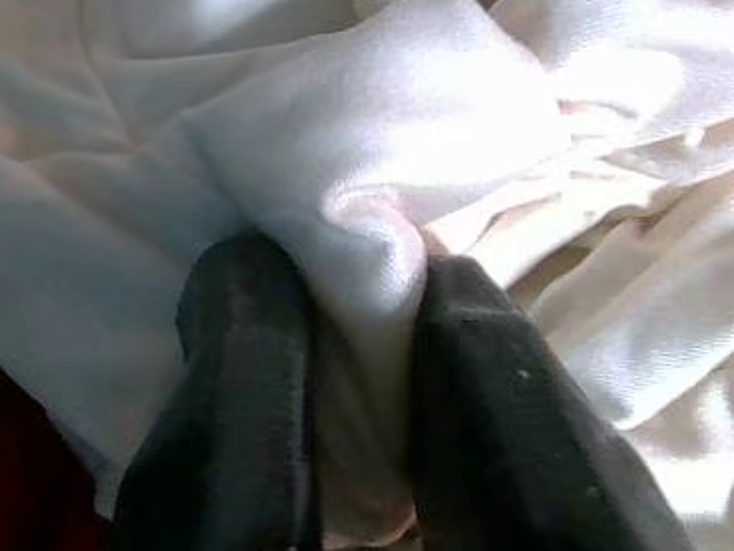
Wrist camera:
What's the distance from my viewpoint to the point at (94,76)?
13.0 centimeters.
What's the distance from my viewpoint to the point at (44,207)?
11.5 centimeters.
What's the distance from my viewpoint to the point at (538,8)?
9.8 centimeters.
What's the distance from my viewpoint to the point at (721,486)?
10.7 centimeters.
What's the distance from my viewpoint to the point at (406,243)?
7.9 centimeters.
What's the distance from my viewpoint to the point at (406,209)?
8.5 centimeters.
